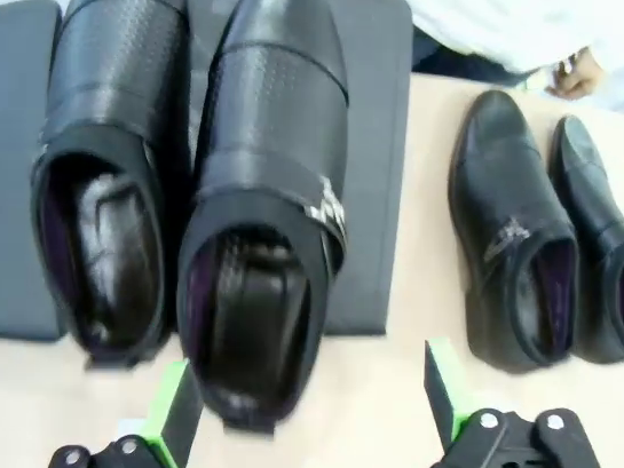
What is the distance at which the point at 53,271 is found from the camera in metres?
0.170

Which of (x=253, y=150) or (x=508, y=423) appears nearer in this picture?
(x=508, y=423)

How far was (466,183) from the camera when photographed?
355 mm

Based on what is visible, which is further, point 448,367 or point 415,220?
point 415,220

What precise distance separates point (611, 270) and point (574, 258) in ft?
0.224

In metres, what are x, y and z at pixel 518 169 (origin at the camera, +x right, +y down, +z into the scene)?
(0.179, -0.056, 0.329)

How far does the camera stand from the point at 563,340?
289 mm

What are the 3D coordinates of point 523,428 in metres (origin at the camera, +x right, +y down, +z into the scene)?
(0.055, 0.050, 0.089)

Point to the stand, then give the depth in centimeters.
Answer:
(379, 132), 26.9 centimeters

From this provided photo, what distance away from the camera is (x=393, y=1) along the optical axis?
0.255 meters

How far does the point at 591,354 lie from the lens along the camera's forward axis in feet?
1.130

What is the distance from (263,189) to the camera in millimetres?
161

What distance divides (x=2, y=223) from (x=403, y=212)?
0.326 metres

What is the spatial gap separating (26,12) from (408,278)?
1.236 feet

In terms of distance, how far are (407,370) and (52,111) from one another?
336 mm

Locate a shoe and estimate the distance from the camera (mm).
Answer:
(266, 166), 165 mm

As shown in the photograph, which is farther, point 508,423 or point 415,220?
point 415,220

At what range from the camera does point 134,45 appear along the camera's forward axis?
17.4cm

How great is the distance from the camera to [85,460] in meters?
0.084
